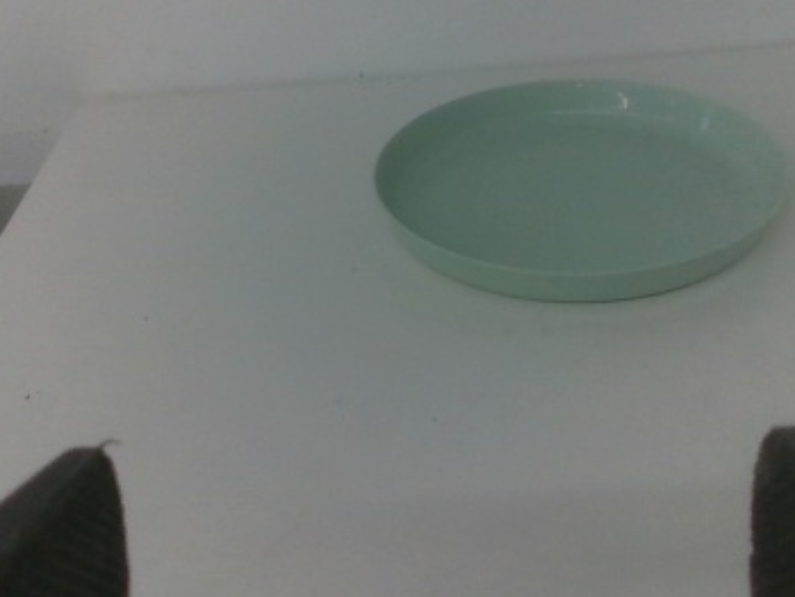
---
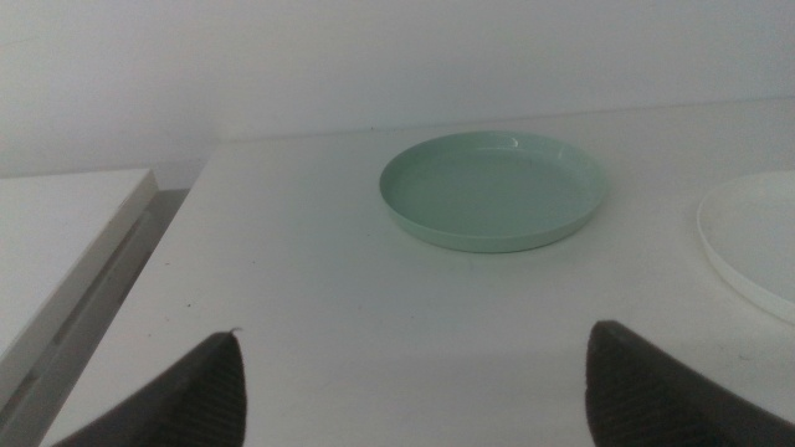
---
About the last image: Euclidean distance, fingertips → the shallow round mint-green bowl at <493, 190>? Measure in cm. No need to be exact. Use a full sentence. The shallow round mint-green bowl at <493, 190> is located 38 cm from the end effector's fingertips.
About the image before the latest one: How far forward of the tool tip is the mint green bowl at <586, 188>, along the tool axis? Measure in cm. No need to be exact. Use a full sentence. The forward distance from the fingertips along the tool axis to the mint green bowl at <586, 188> is 36 cm.
